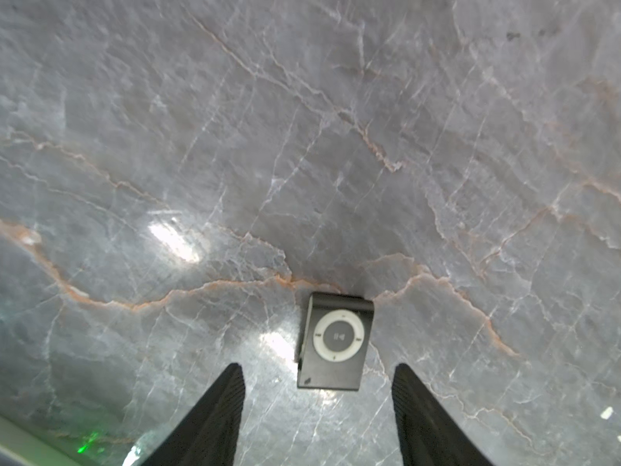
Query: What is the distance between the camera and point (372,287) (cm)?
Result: I'd estimate 12.0 cm.
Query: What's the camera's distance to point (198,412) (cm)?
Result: The depth is 7.2 cm.
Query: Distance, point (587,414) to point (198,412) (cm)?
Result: Roughly 23.4 cm.
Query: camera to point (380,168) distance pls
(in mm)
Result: Maybe 110 mm.
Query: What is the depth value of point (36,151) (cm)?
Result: Roughly 9.0 cm from the viewpoint.
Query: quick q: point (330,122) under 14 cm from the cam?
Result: yes
